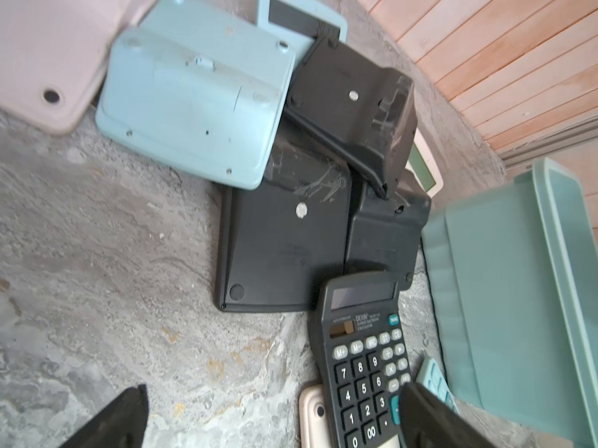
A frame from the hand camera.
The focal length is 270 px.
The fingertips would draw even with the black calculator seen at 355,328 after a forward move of 0.13 m.
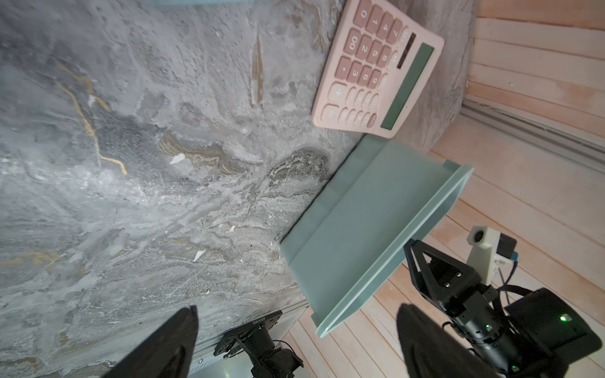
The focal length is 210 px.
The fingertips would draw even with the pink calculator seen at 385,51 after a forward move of 0.20 m.
